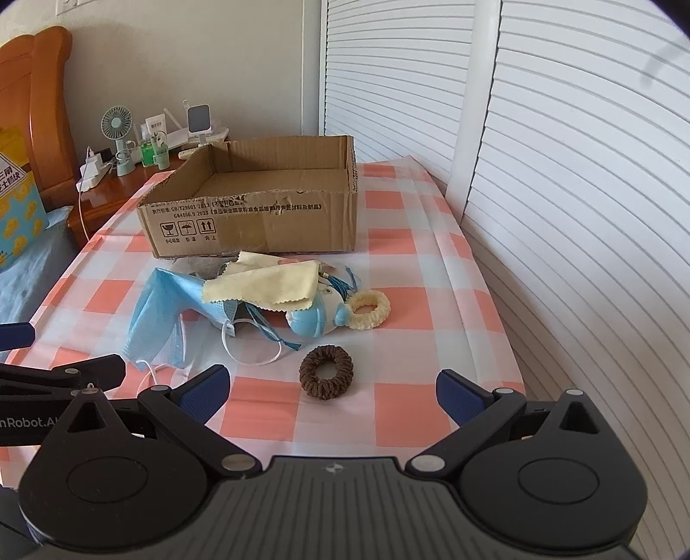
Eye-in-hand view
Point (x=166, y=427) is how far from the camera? 0.070 m
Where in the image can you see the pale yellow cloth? (x=263, y=284)
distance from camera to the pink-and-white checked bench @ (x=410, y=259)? 0.350 m
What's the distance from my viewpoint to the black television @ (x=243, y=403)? Can't see any black television
